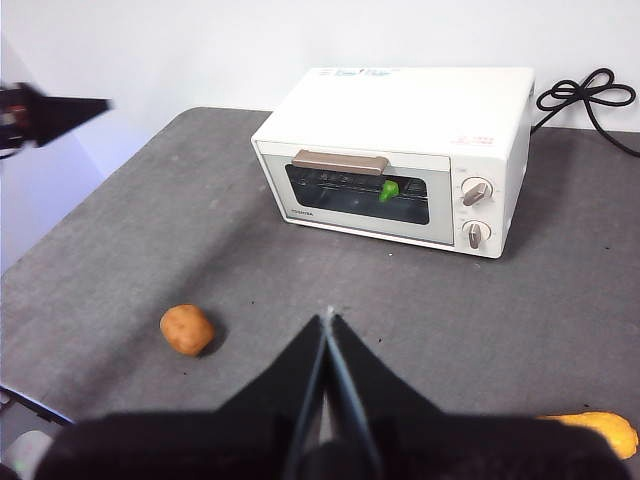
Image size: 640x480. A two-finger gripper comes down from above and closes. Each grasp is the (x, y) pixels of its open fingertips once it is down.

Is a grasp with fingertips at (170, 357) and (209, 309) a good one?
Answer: Yes

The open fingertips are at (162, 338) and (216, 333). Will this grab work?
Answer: Yes

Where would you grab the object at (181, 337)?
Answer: [[166, 351], [213, 314]]

